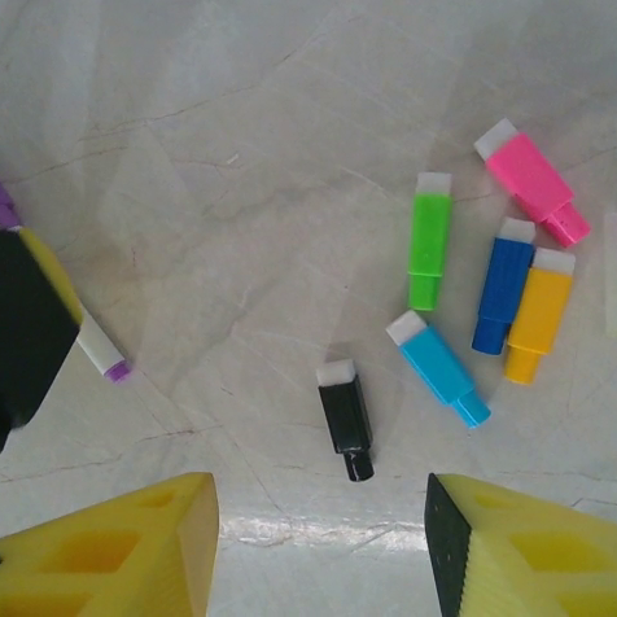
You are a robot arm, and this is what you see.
<question>If you push the pink pen cap @ (x=511, y=156) sideways from its right side, as seen from the camera, does it move away from the gripper or toward the gripper?</question>
<answer>Toward the gripper</answer>
<question>If this image were displayed mirrored, would the blue cap @ (x=491, y=332) show up on the right or left half?</question>
<answer>Left</answer>
<question>Would pushing the blue cap @ (x=491, y=332) toward the gripper mean moving it leftward in the camera's view?</question>
<answer>Yes</answer>
